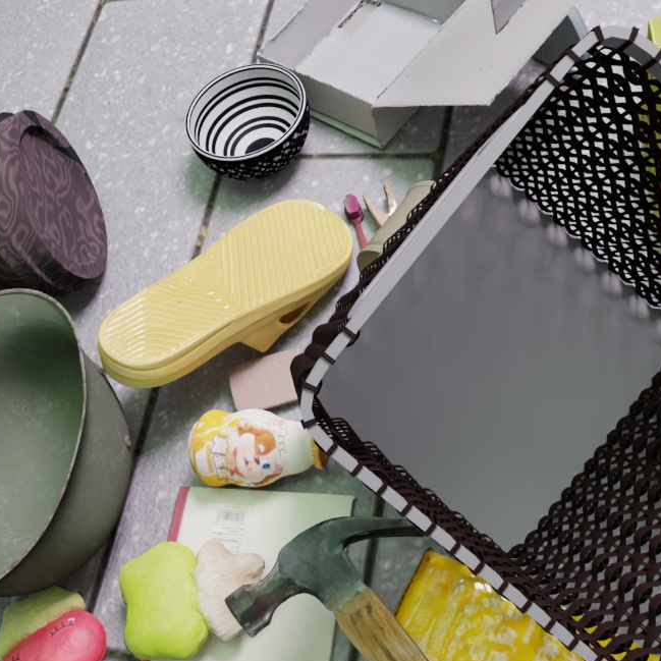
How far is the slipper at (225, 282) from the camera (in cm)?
81.0
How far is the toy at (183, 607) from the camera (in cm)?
70.2
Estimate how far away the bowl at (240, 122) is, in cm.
91.1
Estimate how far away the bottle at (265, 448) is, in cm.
74.9
